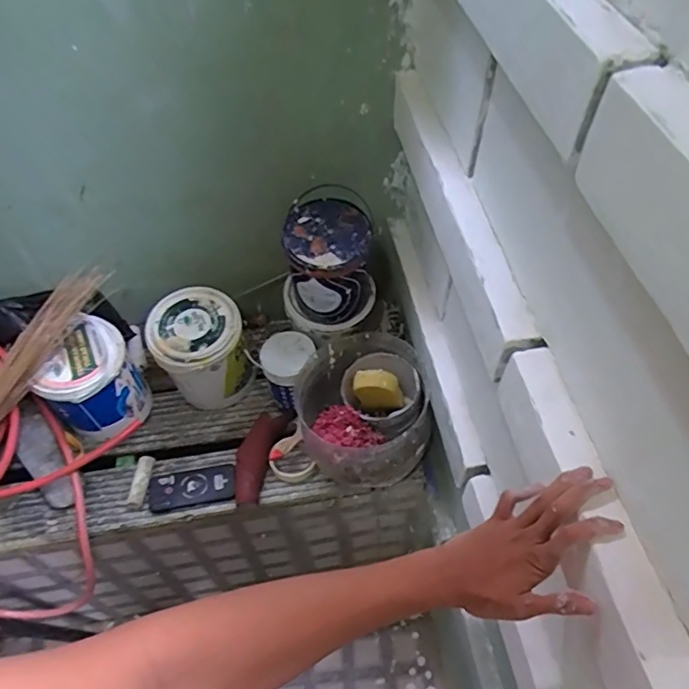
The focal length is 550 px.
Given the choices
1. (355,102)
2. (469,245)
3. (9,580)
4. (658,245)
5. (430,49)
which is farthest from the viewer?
(9,580)

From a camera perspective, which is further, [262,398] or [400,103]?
[262,398]

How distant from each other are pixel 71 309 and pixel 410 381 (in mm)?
602

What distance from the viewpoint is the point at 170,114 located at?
1.049 m

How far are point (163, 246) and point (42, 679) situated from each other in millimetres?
1050

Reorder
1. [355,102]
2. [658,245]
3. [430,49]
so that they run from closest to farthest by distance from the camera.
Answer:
[658,245]
[430,49]
[355,102]

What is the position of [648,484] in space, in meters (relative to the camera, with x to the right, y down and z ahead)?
(0.249, 0.115, 0.436)

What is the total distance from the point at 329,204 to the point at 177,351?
384 mm

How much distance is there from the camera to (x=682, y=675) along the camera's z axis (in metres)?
0.372

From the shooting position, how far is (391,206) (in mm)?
1129

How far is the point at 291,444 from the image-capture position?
3.593ft

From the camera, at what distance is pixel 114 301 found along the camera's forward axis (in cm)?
122.5

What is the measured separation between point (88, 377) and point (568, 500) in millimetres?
852

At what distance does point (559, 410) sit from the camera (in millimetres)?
531

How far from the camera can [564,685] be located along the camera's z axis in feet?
1.920

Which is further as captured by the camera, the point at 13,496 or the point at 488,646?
the point at 13,496

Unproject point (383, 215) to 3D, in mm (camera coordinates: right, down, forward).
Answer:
(80, -250, 1143)

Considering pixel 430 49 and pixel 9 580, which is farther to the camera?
pixel 9 580

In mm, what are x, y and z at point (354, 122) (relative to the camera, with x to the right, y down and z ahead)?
(20, -377, 1013)

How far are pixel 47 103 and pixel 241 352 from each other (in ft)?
1.643

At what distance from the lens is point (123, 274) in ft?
3.954

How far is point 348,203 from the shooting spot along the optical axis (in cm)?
100.2

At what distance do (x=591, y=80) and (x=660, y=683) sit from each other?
1.399 feet
